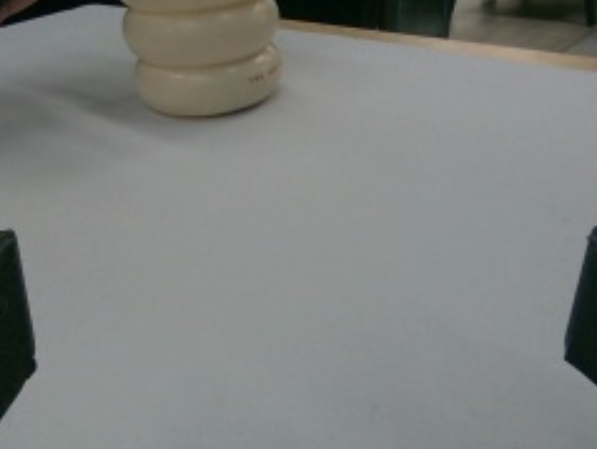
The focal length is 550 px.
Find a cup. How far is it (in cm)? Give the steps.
Pixel: (199, 43)
Edge pixels: (126, 37), (272, 37)
Apparent size = 272 − 126 = 146 px
Actual size ≈ 9.2 cm
Distance = focal length × actual size ÷ apparent size = 550 × 9.2 ÷ 146 = 34.7 cm
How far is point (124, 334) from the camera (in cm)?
19.9
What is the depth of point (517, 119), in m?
0.32
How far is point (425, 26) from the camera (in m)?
1.92
